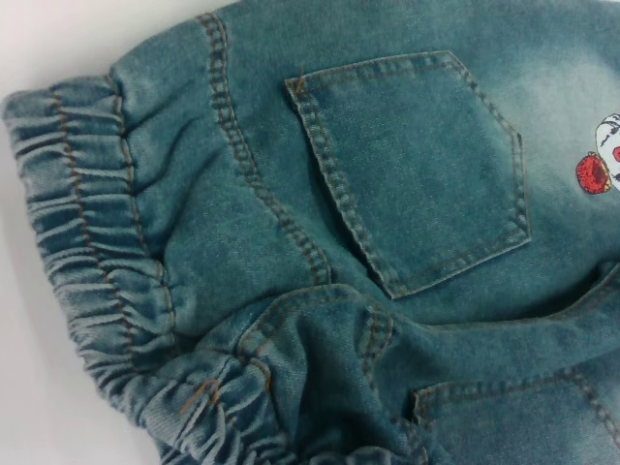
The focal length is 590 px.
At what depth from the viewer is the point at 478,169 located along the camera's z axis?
32.3 cm

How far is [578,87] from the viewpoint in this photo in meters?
0.379

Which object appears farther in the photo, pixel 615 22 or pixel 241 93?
pixel 615 22

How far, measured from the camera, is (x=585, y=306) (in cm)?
30.5

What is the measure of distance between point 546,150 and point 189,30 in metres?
0.220

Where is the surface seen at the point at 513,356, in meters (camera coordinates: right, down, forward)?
(0.101, 0.058, 0.285)

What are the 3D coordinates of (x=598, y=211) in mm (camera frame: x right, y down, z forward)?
(174, -14, 352)

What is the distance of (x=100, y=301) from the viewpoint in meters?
0.218

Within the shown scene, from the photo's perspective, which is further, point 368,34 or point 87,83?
point 368,34

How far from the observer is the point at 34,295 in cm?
21.6

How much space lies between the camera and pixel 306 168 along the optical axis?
10.91 inches

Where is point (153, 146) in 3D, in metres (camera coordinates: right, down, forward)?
(-0.060, -0.036, 0.238)

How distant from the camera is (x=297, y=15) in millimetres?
286

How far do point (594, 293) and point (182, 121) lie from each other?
0.746 feet

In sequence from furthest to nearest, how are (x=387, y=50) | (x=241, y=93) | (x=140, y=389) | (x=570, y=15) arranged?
(x=570, y=15) > (x=387, y=50) > (x=241, y=93) > (x=140, y=389)

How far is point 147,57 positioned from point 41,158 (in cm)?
5.7

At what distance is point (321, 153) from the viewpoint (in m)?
0.279

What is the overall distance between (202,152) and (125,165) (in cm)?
3.2

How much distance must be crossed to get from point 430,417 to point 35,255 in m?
0.178

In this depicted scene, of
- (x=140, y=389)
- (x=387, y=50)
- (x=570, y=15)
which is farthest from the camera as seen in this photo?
(x=570, y=15)

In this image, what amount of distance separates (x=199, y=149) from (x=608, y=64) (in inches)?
11.86

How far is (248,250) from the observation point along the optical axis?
0.235 m

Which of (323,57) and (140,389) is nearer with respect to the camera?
(140,389)
